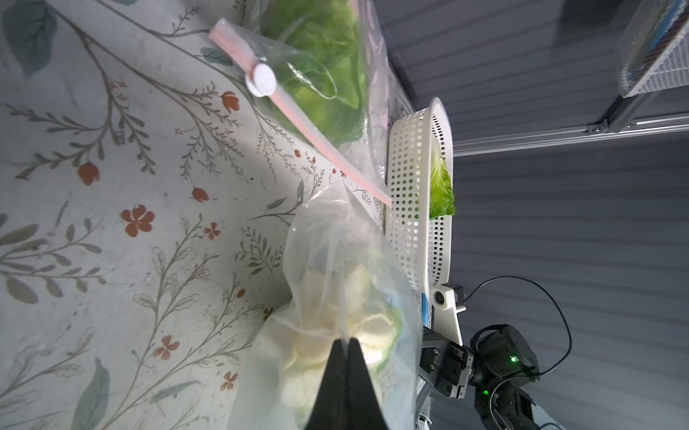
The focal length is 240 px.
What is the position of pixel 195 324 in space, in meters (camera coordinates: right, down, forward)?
(-0.106, 0.073, 0.172)

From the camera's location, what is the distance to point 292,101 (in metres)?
0.161

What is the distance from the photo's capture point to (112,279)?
0.134m

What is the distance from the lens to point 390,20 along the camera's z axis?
1.387 ft

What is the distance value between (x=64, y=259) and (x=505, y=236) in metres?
0.896

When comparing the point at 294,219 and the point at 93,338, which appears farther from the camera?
the point at 294,219

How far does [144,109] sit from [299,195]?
14.2cm

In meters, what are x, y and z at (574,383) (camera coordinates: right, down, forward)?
(0.604, 0.414, 0.631)

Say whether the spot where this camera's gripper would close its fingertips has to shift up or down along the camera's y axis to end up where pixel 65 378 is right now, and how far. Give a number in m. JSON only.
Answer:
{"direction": "down", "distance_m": 0.026}

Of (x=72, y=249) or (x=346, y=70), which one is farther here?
(x=346, y=70)

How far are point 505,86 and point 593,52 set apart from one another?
14.2 cm

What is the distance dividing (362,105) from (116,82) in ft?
0.506

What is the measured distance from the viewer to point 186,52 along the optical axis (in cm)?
16.3

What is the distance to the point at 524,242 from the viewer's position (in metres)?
0.719

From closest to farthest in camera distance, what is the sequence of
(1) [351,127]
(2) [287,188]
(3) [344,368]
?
1. (3) [344,368]
2. (1) [351,127]
3. (2) [287,188]

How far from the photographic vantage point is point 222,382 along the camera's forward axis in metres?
0.189

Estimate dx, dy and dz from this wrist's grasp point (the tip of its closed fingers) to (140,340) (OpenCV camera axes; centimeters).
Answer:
(-12.3, 2.1, 5.0)

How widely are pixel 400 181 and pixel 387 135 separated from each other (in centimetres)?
9.2

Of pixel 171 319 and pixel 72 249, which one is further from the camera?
pixel 171 319

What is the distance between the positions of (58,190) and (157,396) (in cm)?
12.6

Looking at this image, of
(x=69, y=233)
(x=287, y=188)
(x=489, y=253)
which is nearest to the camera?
(x=69, y=233)

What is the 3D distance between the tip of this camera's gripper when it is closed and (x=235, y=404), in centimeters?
16.4

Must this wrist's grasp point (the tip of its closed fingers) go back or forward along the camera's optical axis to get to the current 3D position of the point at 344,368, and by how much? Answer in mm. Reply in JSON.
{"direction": "back", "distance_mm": 18}

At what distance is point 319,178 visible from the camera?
0.288 meters

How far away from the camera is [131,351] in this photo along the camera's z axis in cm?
14.1

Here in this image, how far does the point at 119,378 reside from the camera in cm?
13.7

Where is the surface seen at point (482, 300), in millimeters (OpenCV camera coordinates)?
(437, 254, 765)
